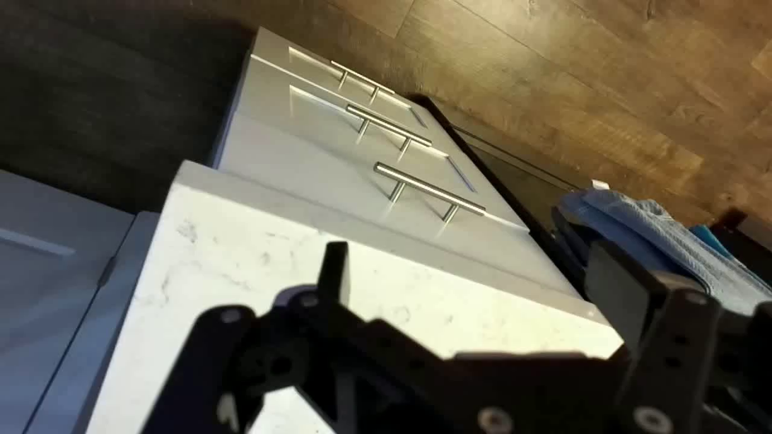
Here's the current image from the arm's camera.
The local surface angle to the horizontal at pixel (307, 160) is 89 deg.
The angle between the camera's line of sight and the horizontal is 57 deg.
